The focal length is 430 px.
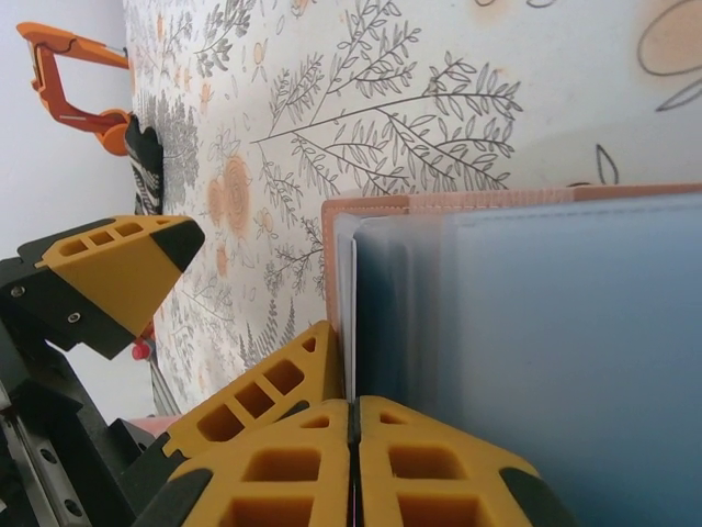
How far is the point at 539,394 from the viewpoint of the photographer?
8.3 cm

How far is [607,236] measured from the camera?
71 mm

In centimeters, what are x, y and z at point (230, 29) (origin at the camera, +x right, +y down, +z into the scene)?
(-6.3, -12.2, 22.4)

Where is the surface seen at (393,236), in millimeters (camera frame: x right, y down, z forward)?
(11, -7, 114)

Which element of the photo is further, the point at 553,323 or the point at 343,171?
the point at 343,171

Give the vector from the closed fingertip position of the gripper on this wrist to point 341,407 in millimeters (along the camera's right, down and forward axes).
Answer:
(-3, -6, -9)

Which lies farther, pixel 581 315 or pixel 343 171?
pixel 343 171

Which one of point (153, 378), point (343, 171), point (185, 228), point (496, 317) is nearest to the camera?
point (496, 317)

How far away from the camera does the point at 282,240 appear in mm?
198

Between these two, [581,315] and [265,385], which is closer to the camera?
[581,315]

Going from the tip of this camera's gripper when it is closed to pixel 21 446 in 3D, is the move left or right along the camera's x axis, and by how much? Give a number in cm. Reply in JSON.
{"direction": "left", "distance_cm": 9.8}

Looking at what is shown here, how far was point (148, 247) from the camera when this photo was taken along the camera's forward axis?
19.5 centimetres

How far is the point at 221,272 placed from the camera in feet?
0.943

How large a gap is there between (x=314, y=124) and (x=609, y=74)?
0.107 meters

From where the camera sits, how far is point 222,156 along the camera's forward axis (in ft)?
0.846

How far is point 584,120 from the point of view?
0.261 feet

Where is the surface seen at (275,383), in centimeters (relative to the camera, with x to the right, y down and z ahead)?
(-2.4, 3.8, 13.7)

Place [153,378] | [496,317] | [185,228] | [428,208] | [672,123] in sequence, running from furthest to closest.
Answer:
[153,378]
[185,228]
[428,208]
[496,317]
[672,123]

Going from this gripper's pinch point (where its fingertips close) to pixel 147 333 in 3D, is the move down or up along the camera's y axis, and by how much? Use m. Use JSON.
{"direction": "down", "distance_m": 0.073}

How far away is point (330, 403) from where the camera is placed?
0.283 feet

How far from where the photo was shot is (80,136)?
1.870ft

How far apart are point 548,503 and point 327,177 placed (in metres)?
0.126

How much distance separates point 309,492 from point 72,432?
0.415 feet

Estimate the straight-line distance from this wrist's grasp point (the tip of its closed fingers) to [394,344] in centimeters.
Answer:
2.7

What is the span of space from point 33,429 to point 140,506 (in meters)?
0.055

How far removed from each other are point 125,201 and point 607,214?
658 mm

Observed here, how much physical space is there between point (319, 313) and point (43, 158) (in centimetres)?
56.0
